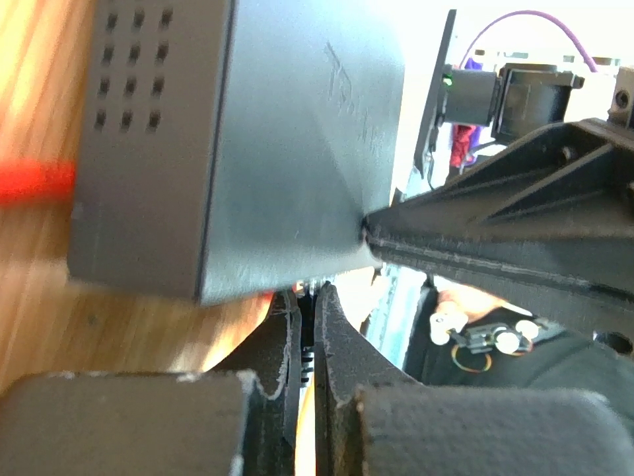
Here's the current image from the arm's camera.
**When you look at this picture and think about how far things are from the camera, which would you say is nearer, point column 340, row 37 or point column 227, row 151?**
point column 227, row 151

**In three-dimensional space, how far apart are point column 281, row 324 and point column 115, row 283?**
0.045 m

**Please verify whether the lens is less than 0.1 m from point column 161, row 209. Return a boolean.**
true

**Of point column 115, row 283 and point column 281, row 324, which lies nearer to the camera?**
point column 115, row 283

